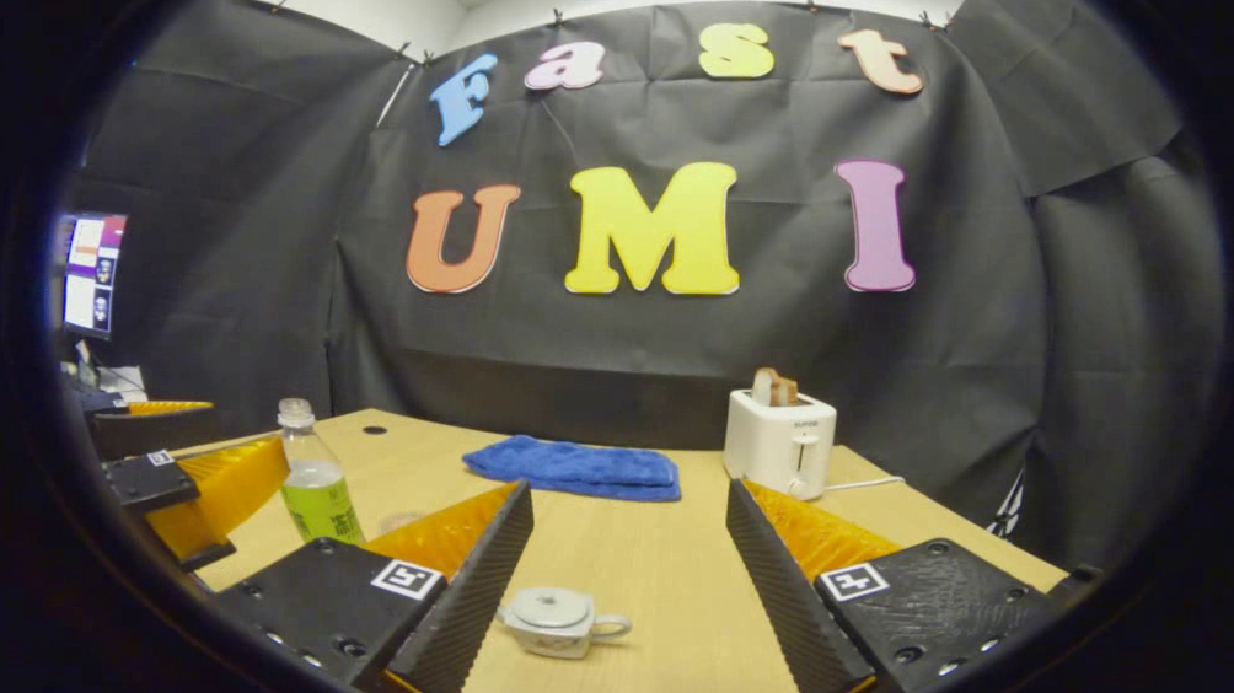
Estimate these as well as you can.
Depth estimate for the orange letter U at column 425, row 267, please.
~87.6 cm

